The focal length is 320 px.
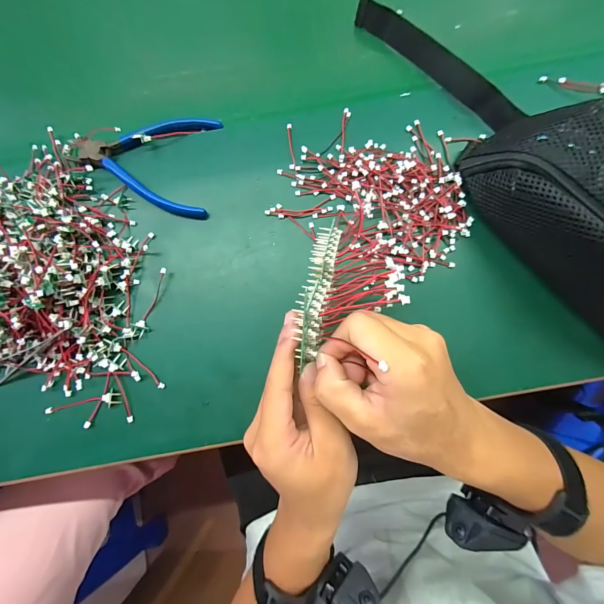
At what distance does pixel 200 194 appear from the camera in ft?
1.042

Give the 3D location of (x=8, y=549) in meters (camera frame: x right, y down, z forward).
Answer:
(-0.341, 0.287, 0.375)

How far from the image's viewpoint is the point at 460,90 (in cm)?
31.1

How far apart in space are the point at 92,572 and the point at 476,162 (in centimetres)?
111.9

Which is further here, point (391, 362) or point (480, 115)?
point (480, 115)

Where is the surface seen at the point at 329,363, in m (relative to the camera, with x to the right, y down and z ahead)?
(0.017, 0.039, 0.204)

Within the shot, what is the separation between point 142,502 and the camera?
0.944 metres

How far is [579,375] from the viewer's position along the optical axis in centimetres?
27.5

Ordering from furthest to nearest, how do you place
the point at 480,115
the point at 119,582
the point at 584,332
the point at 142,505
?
the point at 142,505 > the point at 119,582 > the point at 480,115 > the point at 584,332

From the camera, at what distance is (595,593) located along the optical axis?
23.5 cm

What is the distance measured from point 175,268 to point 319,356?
17.7cm

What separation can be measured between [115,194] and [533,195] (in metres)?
0.360

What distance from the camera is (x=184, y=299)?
0.300 metres

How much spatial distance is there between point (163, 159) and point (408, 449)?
13.14 inches

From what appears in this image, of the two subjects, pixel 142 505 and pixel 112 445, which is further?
pixel 142 505

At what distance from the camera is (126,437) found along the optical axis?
28.3 cm

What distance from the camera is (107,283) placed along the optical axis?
290mm

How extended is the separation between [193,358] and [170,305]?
5.4cm

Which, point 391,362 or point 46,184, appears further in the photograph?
point 46,184

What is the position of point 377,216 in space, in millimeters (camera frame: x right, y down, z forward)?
(71, -80, 303)

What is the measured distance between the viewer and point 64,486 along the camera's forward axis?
43.4 cm

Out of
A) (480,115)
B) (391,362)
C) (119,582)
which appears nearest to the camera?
(391,362)

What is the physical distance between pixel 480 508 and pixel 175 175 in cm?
39.0
